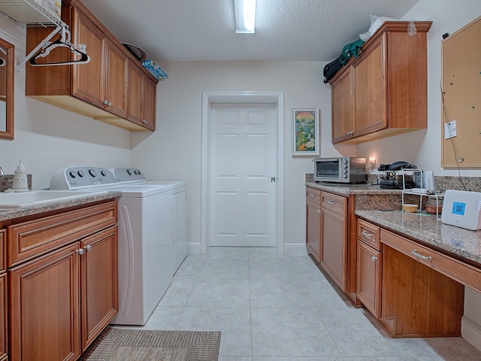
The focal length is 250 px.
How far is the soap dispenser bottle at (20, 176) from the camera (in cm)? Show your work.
Opposite edges: (19, 160), (23, 191)
Real span ~ 19.0 cm
Apparent span = sqrt((23 - 19)**2 + (191 - 160)**2) = 31 px
Distance from the camera = focal length * real span / apparent span = 250 * 19.0 / 31 = 153.2 cm
